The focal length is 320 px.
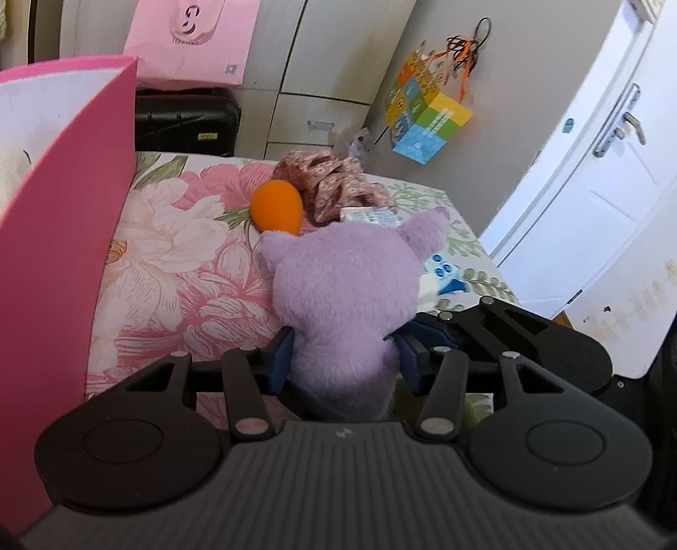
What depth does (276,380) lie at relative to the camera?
0.102m

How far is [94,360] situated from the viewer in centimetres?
13.1

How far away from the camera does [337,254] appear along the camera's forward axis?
14.3 centimetres

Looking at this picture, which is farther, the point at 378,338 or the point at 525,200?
the point at 525,200

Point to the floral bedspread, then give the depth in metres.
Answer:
(178,262), 0.196 metres

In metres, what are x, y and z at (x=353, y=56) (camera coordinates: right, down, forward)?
(0.036, -0.650, 0.854)

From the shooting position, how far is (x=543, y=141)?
49.5 centimetres

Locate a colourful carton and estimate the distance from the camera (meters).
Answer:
(427, 123), 0.656 meters

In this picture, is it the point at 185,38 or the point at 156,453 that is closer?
the point at 156,453

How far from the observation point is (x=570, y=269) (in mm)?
937

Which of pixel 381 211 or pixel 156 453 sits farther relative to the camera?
pixel 381 211

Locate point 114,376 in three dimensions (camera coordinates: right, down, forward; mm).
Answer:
(-124, 64, 131)

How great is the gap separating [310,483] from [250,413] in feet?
0.086

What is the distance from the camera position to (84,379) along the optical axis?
0.119 m

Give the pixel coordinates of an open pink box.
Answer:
[64,220]

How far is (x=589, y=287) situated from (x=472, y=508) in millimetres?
1600

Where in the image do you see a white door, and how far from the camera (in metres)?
(593, 178), 0.585 metres

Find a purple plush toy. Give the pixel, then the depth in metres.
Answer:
(343, 296), 0.135 metres

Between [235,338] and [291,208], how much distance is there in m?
0.102

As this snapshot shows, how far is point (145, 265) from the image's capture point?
184mm

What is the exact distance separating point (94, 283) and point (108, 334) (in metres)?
0.033

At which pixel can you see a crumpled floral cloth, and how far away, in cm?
[334,186], 23.5 cm

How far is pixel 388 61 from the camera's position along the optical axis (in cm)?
90.6
